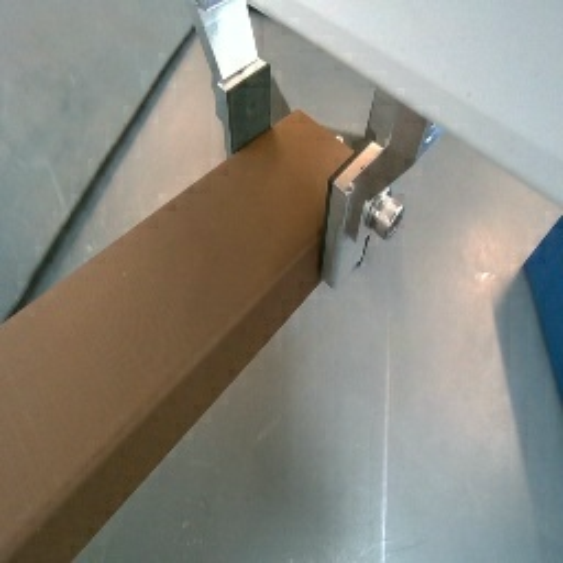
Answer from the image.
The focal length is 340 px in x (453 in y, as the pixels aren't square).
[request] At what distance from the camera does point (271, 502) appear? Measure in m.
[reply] 0.190
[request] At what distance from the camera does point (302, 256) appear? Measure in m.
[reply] 0.122
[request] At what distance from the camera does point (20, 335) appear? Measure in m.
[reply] 0.096
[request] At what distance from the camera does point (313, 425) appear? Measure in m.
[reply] 0.211
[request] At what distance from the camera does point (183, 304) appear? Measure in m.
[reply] 0.105
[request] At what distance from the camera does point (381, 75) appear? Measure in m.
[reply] 0.072
